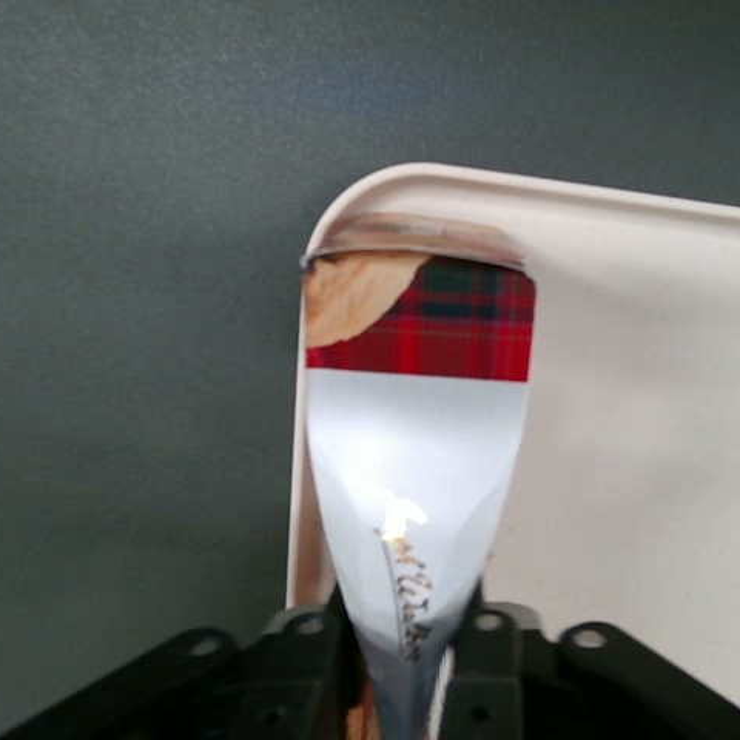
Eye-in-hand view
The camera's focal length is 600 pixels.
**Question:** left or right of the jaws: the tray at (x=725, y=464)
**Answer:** Right.

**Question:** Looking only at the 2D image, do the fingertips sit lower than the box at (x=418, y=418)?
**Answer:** Yes.

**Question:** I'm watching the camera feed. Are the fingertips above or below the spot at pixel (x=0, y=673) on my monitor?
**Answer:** Above.

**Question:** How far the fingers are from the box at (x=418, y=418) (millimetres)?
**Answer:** 62 millimetres.

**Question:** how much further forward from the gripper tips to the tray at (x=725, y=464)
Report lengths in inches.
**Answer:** 2.0 inches.

